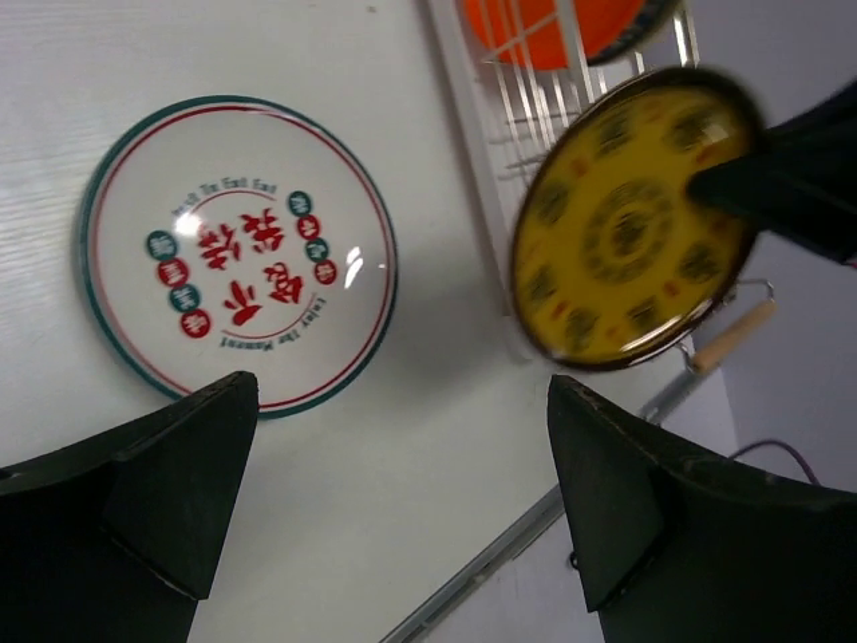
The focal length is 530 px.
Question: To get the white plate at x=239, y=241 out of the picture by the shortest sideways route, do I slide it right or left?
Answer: left

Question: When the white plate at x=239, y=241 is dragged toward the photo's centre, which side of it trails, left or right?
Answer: left

